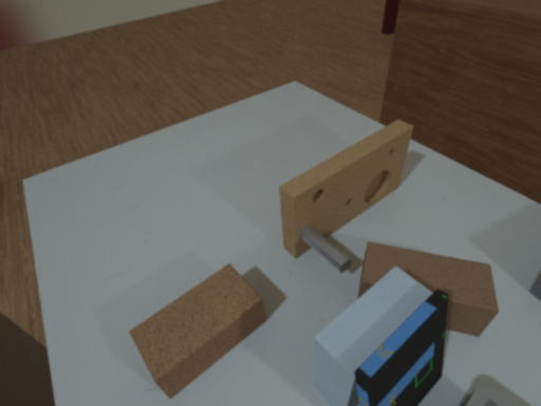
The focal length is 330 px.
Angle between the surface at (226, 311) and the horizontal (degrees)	0 deg
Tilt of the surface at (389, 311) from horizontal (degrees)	0 deg
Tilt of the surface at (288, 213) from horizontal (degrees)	90 deg
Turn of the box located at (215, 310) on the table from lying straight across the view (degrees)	40 deg
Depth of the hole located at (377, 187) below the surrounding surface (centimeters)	1 centimeter
